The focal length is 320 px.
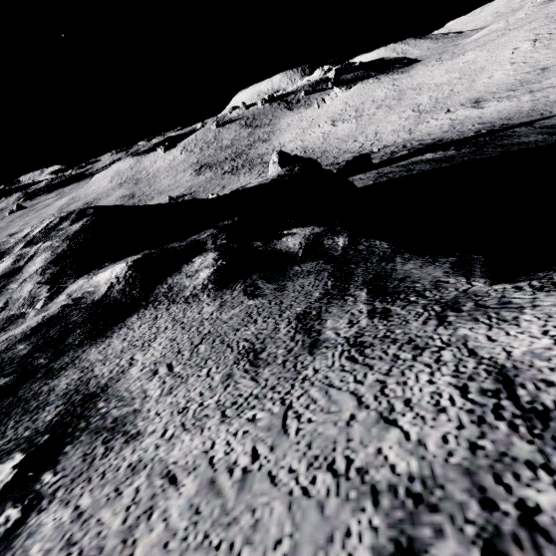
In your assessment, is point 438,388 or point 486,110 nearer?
point 438,388

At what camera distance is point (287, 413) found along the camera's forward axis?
56.0 inches

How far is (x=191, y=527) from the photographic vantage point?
111 centimetres

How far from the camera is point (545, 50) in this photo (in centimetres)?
3603

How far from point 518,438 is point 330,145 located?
5308 centimetres

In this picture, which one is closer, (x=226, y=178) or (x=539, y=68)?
(x=539, y=68)

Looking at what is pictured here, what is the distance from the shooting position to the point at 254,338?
2105 mm

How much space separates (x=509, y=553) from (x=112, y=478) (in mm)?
1443

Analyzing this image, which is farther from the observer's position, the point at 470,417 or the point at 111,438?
the point at 111,438

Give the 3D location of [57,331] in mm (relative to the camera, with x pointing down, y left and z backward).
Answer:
(496, 2085, -3125)

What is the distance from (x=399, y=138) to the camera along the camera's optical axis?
34329 mm

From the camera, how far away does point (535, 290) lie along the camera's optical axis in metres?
1.64

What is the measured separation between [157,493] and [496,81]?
50.7 meters

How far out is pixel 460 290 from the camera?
1.91m

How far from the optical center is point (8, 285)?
16.3 feet

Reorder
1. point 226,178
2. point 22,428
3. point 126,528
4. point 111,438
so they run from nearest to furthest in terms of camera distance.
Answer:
point 126,528, point 111,438, point 22,428, point 226,178

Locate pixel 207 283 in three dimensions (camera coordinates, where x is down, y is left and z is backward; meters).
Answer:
(0.05, 0.69, -3.18)

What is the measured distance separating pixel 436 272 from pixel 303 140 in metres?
65.3

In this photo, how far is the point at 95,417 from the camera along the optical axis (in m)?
1.88

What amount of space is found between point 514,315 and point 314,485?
3.98 feet

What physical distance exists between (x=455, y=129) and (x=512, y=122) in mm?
5777

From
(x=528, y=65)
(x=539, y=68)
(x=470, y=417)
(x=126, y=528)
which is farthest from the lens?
(x=528, y=65)

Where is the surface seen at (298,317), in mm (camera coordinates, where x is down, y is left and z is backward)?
(264, -145, -2199)
